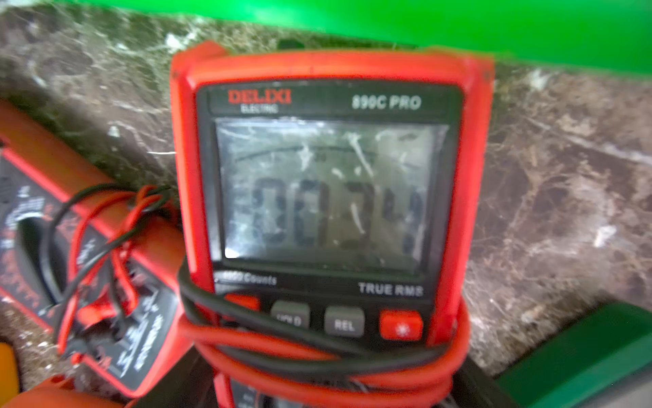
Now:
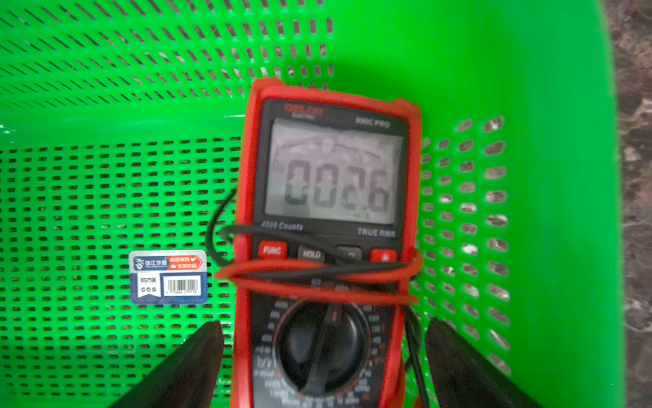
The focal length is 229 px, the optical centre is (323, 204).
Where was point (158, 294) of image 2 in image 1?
out of view
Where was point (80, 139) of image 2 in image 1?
out of view
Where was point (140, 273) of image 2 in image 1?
out of view
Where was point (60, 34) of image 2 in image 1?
out of view
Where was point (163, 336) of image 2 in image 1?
out of view
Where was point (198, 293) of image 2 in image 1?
out of view
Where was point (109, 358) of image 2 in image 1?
out of view
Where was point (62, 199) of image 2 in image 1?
out of view
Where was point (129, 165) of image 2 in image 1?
out of view
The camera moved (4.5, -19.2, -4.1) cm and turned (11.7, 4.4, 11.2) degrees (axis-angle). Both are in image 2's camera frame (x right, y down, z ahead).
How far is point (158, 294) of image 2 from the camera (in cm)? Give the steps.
Match in image 1: out of view, so can't triangulate
Estimated depth ~ 15.6 cm
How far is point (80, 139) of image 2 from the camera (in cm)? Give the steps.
Match in image 1: out of view, so can't triangulate
Estimated depth ~ 15.9 cm
